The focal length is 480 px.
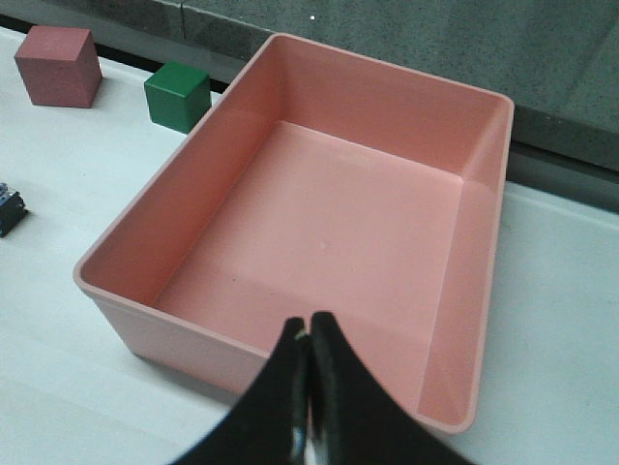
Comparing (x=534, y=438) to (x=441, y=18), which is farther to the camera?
(x=441, y=18)

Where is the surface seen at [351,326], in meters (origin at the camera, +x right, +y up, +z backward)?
(0.036, -0.084, -0.381)

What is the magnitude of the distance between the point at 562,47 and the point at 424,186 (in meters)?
0.223

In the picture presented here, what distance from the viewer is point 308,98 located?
502mm

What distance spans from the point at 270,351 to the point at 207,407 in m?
0.059

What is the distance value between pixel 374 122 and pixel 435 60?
0.084m

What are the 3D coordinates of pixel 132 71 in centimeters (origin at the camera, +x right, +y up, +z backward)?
(-20.4, 17.6, -56.4)

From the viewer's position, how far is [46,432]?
0.313 metres

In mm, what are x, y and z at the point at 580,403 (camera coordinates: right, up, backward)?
(208, -138, -364)

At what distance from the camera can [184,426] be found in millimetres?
324

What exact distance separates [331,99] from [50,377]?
13.74 inches

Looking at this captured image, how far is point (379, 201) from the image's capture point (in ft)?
1.545

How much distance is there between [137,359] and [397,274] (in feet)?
0.722

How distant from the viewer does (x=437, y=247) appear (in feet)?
1.450

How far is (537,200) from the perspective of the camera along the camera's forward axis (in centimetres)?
50.0

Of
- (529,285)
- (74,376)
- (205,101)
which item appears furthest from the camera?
(205,101)

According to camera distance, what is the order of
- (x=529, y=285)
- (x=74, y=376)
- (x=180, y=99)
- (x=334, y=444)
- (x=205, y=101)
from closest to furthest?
(x=334, y=444), (x=74, y=376), (x=529, y=285), (x=180, y=99), (x=205, y=101)

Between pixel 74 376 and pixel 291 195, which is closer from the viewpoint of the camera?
pixel 74 376

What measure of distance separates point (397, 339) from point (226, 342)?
0.168m

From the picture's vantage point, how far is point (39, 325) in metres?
0.358

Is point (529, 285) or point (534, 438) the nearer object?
point (534, 438)

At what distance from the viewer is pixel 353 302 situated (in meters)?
0.395

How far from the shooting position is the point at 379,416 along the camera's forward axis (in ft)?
0.236
